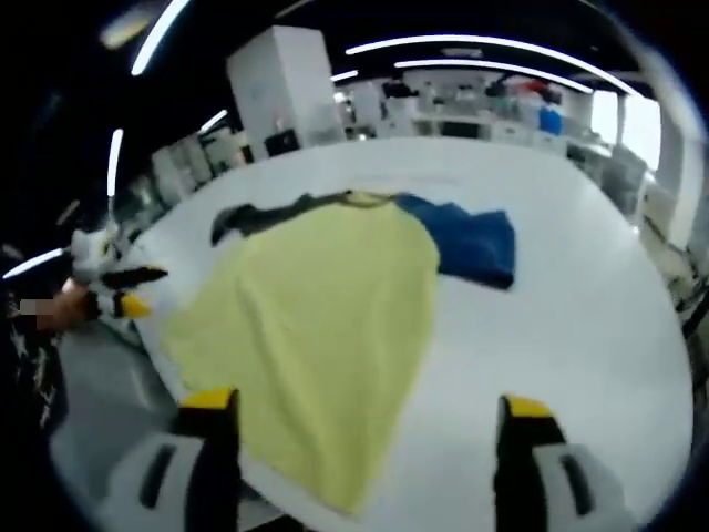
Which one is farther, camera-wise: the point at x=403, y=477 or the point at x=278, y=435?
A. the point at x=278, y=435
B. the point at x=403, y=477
A
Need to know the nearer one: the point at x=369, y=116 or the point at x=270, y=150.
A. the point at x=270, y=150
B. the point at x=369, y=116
B
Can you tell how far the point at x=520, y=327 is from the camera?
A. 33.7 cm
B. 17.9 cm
B
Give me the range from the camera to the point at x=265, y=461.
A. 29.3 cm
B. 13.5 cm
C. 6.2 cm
B
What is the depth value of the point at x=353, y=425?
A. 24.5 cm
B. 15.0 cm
B
